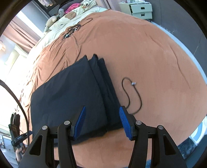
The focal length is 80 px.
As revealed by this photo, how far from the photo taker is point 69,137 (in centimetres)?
6.0

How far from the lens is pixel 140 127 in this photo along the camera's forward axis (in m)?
0.07

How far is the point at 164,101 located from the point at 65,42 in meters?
0.67

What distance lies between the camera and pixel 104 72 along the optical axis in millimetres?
263

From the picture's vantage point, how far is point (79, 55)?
0.35 m

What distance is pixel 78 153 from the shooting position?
218 millimetres

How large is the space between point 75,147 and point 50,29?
177.3 cm

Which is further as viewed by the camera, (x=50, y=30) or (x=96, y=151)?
(x=50, y=30)

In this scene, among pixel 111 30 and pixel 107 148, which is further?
pixel 111 30

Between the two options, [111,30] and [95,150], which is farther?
[111,30]

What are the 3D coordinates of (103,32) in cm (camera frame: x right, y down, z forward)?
(0.6, -28.3, 35.5)

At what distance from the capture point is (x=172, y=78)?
21.8 cm

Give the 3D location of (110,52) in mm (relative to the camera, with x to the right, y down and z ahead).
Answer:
(30, -137, 298)

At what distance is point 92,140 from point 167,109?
0.26 metres

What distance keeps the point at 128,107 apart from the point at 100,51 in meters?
0.24

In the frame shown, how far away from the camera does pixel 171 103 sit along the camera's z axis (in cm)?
18.6

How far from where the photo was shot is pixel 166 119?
174 mm

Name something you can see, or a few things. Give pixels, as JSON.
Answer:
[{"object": "pants", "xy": [67, 95]}, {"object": "loose black cable", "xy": [141, 100]}]
